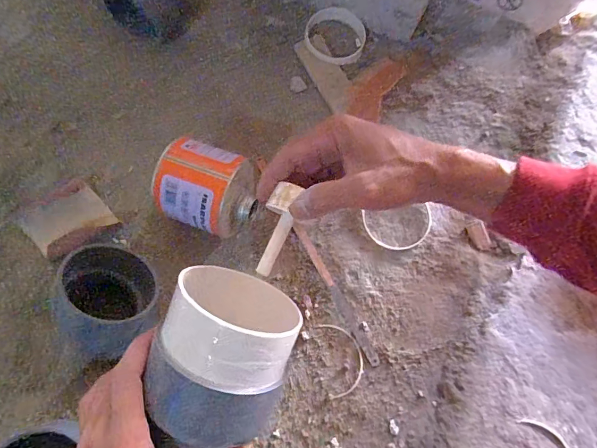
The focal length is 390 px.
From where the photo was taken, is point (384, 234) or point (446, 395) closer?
point (446, 395)

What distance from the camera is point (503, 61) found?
2.052 ft

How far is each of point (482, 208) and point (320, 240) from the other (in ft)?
0.858

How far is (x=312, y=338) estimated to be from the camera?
488mm

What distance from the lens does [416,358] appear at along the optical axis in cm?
48.0

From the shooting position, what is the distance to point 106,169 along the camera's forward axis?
54.1 centimetres

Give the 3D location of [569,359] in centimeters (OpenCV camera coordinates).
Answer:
(30.5, 15.4, 46.0)

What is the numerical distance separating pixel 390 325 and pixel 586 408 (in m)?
0.220

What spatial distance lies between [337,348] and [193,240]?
23.1 cm

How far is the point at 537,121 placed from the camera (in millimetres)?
572

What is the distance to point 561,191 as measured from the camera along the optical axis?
0.257 metres

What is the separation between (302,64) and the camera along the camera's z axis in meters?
0.593

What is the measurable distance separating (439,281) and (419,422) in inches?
6.74

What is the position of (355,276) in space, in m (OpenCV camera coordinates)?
(0.072, 0.067, 0.508)

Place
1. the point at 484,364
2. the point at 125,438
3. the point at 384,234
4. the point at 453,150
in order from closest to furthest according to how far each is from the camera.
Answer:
the point at 125,438, the point at 453,150, the point at 484,364, the point at 384,234

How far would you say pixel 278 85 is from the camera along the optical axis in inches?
23.10

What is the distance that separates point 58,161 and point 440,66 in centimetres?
58.3

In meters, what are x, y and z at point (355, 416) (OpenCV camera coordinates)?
(0.066, 0.224, 0.462)

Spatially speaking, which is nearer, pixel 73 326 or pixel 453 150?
pixel 453 150

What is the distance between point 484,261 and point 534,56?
358 mm

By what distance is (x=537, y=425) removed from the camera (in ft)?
1.421

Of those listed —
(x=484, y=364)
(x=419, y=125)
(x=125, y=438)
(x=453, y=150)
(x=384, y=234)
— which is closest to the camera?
(x=125, y=438)

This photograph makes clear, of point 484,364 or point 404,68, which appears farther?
point 404,68
